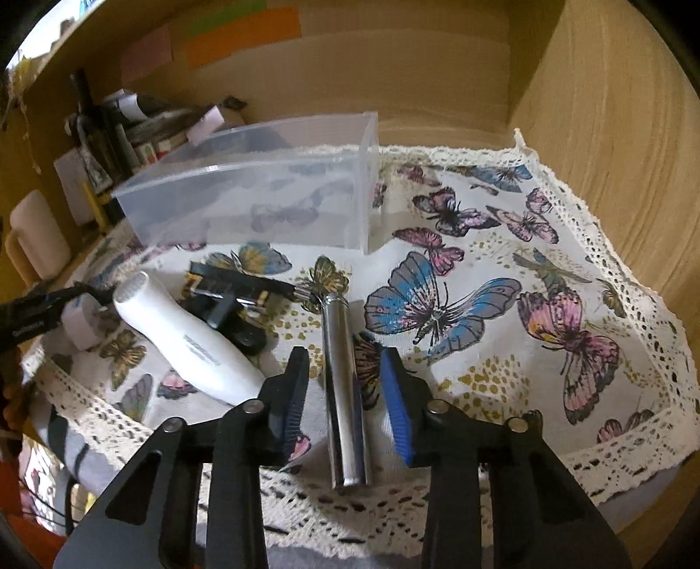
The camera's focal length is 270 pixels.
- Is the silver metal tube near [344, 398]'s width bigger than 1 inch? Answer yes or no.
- no
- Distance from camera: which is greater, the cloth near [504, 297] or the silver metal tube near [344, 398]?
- The cloth is more distant.
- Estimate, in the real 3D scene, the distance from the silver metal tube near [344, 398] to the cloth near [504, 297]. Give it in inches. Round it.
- Estimated: 4 inches.
